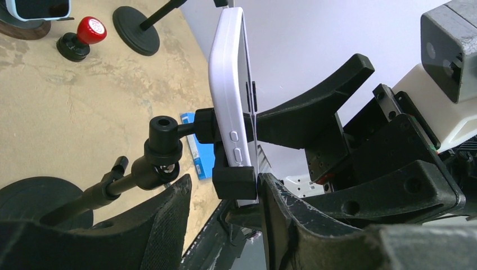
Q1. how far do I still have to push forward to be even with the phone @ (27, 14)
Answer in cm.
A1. About 22.9 centimetres

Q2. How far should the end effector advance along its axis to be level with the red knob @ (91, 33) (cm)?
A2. About 26.9 centimetres

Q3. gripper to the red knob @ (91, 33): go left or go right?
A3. Left

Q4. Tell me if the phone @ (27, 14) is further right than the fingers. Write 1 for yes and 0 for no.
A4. 0

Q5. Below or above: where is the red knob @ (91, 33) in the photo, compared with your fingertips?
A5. Above

